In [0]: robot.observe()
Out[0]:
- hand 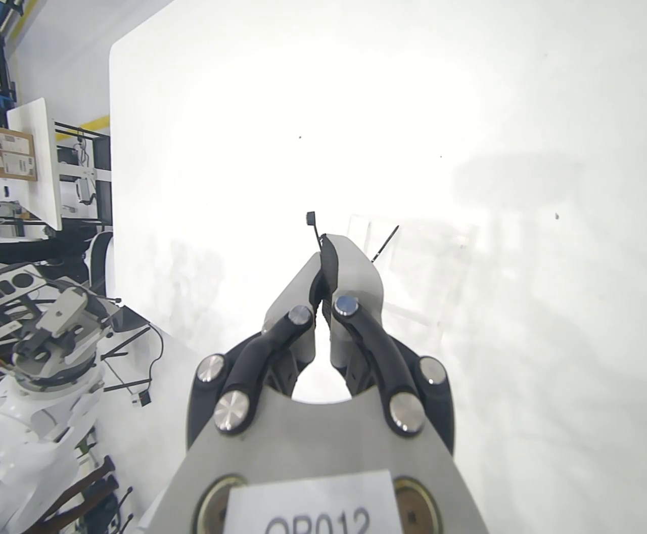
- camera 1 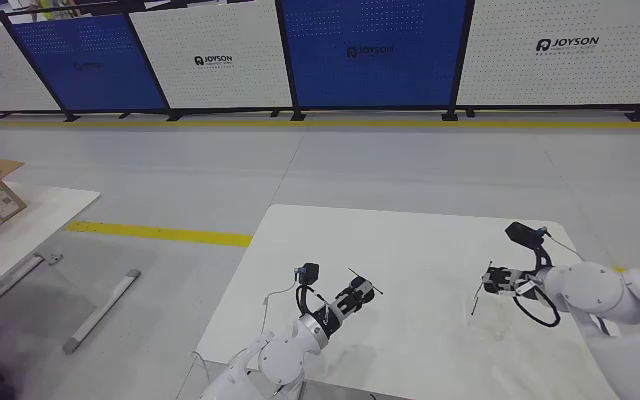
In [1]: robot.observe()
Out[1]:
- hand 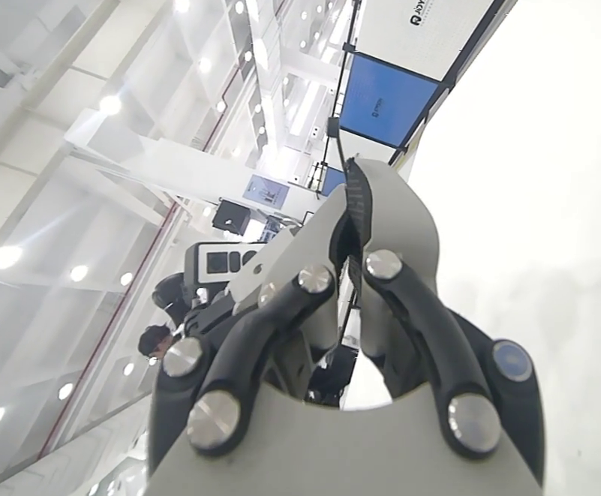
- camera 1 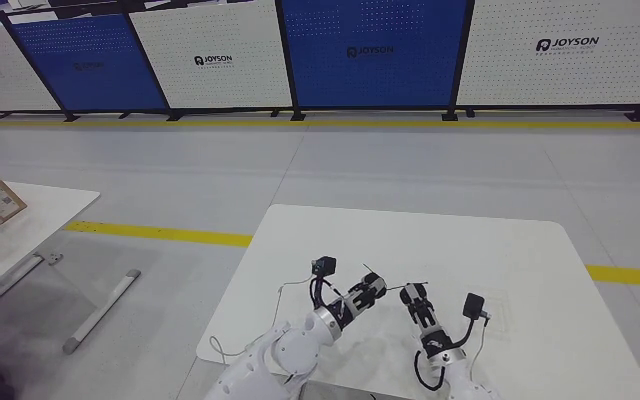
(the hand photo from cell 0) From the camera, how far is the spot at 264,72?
Roughly 0.278 m.
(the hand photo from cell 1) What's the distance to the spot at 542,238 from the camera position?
Roughly 0.194 m.
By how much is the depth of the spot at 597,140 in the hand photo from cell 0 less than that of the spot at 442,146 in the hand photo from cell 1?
0.328 m.
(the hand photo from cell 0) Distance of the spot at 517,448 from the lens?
Roughly 0.184 m.
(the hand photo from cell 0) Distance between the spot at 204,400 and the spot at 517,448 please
Roughly 0.253 m.
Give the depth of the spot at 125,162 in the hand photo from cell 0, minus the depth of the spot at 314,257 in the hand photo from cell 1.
0.381 m.
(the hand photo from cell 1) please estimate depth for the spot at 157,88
Roughly 4.847 m.
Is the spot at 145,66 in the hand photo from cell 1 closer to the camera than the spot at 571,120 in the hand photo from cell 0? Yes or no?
No.
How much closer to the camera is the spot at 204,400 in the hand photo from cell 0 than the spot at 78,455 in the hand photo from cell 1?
5.728 m.
